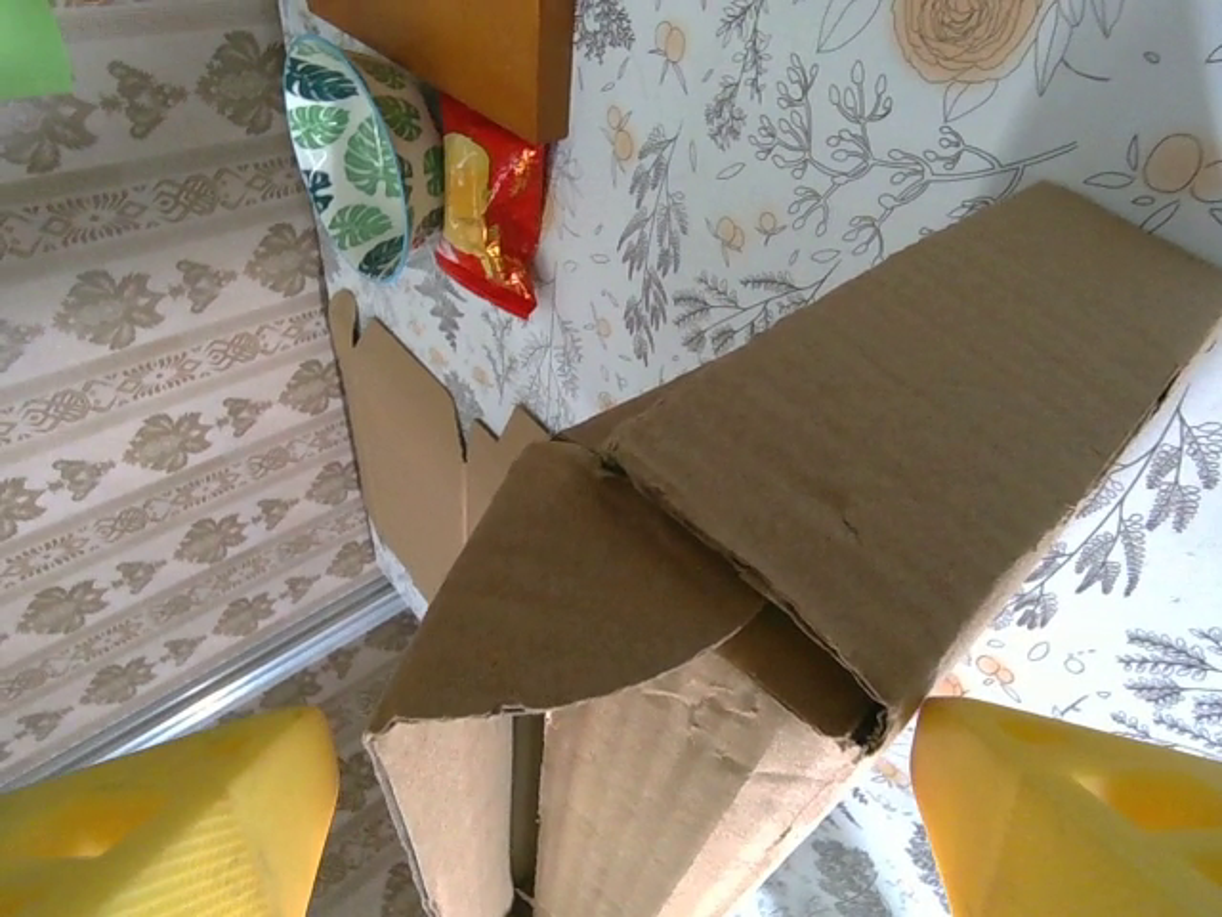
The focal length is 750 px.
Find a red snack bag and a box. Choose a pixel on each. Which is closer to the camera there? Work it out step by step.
Red snack bag: at (493, 170), depth ≈ 34.1 cm
Box: at (711, 591), depth ≈ 9.5 cm
Compare the depths: 9.5 < 34.1
Closer to the camera: box
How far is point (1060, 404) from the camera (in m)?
0.124
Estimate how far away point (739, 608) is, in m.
0.094
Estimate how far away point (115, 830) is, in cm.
7.2
